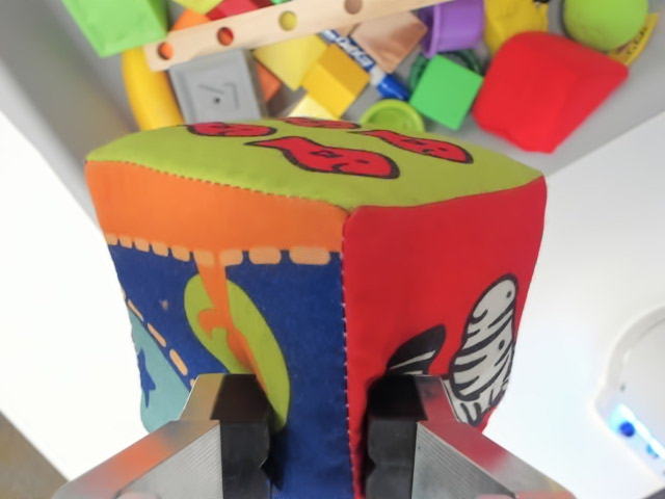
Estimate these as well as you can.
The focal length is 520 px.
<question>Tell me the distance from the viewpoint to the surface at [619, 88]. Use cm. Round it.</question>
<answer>41 cm.</answer>
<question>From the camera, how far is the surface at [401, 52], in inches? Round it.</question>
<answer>17 in.</answer>
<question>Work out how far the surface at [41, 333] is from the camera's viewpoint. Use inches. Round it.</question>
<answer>21 in.</answer>
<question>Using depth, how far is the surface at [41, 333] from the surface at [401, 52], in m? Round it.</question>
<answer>0.43 m.</answer>
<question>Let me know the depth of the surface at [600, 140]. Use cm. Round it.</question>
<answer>41 cm.</answer>
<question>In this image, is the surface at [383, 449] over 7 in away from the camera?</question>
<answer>No.</answer>
